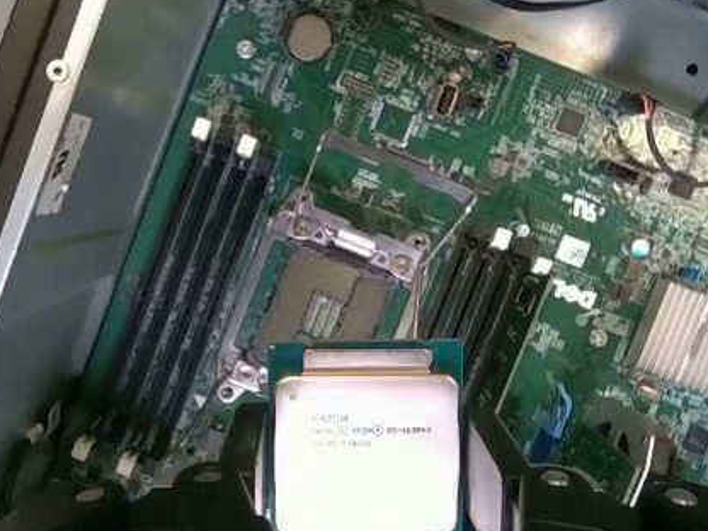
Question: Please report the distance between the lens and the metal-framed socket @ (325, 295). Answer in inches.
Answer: Its depth is about 11.8 inches.

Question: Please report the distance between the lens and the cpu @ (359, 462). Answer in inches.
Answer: Its depth is about 5.5 inches.

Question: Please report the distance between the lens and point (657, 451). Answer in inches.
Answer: Its depth is about 9.9 inches.

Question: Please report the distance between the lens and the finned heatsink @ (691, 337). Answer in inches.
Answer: Its depth is about 12.0 inches.

